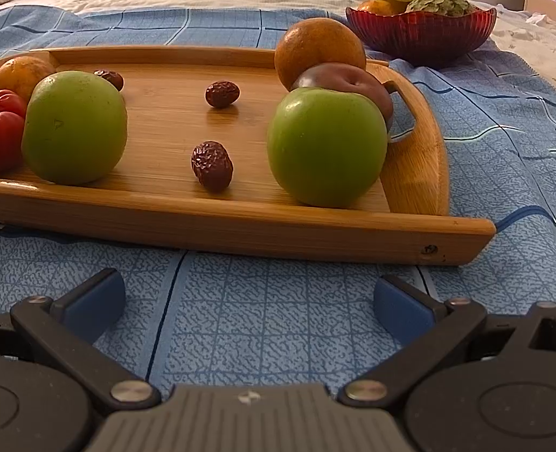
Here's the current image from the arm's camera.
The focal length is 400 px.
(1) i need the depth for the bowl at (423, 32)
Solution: 421 mm
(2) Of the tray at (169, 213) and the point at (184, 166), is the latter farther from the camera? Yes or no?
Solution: yes
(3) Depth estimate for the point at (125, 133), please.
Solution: 190 mm
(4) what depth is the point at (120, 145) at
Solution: 187 mm
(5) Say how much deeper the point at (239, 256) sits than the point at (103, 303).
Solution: 62 mm
